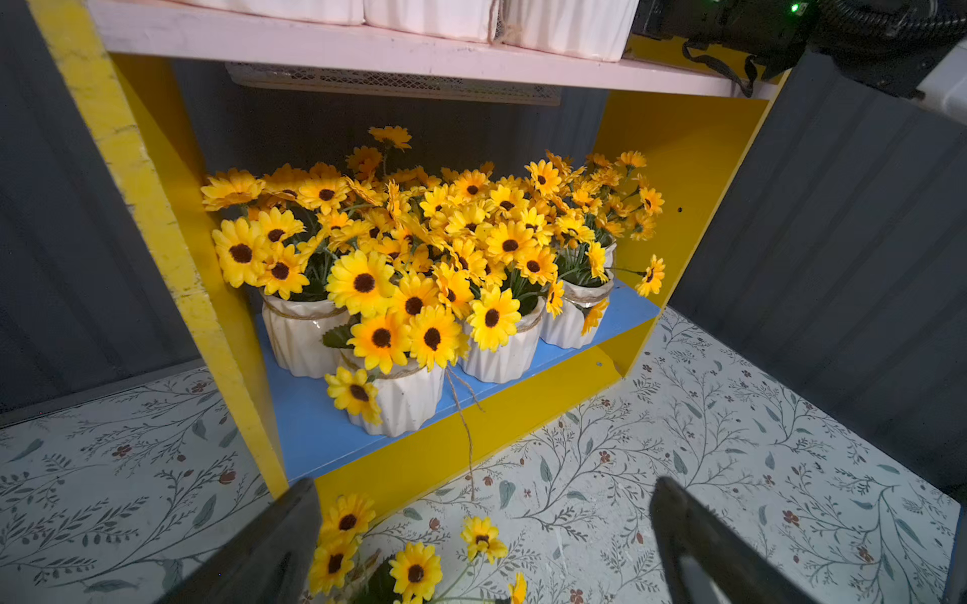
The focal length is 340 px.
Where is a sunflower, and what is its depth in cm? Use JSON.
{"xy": [418, 573], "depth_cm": 23.5}
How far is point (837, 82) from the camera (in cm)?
52.8
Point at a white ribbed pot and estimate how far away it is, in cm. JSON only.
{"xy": [501, 366], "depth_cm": 32.9}
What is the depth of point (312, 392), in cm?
31.0
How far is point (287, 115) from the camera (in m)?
0.42
